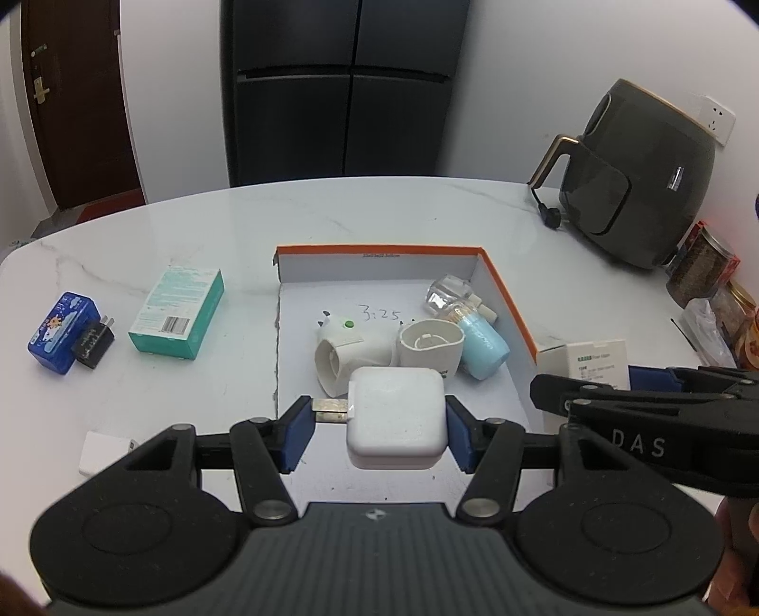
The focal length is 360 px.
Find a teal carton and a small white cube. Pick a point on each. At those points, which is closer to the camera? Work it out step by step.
Teal carton: at (172, 321), depth ≈ 29.3 cm
Small white cube: at (396, 407), depth ≈ 13.5 cm
Comparison: 13.5 < 29.3
Closer to the camera: small white cube
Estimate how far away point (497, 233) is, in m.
0.508
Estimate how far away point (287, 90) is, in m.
0.997
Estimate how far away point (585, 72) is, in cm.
63.2
